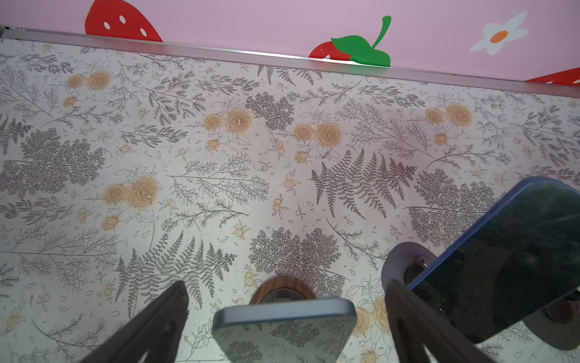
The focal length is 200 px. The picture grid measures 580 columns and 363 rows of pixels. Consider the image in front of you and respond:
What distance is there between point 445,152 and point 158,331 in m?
0.387

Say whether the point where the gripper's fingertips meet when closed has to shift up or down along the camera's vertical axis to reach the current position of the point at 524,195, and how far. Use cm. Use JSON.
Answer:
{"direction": "up", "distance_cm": 3.8}

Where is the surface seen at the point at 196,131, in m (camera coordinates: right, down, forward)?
(-0.145, -0.067, 0.326)

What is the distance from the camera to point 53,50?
375 millimetres

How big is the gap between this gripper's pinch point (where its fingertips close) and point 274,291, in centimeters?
17.8

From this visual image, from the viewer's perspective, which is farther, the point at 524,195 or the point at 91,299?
the point at 91,299

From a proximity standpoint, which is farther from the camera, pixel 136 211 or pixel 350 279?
pixel 136 211

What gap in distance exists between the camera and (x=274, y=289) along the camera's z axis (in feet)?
0.828

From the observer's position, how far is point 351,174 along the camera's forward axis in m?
0.304

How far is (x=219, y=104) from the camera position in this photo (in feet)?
1.114

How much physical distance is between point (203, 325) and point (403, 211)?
29.8 centimetres

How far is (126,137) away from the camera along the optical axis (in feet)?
1.064

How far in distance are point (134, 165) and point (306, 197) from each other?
0.870 feet

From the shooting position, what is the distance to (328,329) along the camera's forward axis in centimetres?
10.0

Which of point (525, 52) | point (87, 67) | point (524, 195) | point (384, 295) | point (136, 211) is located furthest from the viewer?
point (87, 67)

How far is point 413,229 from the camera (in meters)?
0.280

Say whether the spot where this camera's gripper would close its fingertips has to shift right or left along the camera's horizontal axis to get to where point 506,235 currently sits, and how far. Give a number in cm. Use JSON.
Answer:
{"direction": "right", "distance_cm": 16.7}

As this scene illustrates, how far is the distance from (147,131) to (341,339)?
1.199 ft

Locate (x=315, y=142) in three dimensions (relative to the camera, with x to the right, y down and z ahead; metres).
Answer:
(0.045, -0.050, 0.319)

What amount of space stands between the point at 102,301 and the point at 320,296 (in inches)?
10.93

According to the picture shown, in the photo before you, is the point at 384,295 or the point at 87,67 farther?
the point at 87,67

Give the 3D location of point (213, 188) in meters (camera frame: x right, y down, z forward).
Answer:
(-0.107, 0.017, 0.299)

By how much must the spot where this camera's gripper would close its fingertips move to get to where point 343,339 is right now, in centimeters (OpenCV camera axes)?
(3.2, 3.1, 1.4)

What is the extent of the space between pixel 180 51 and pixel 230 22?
11.0 cm

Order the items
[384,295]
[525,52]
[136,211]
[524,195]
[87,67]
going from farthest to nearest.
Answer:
[87,67]
[525,52]
[136,211]
[384,295]
[524,195]

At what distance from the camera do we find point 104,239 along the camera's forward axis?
0.280m

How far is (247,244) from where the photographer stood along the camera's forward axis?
27.7 centimetres
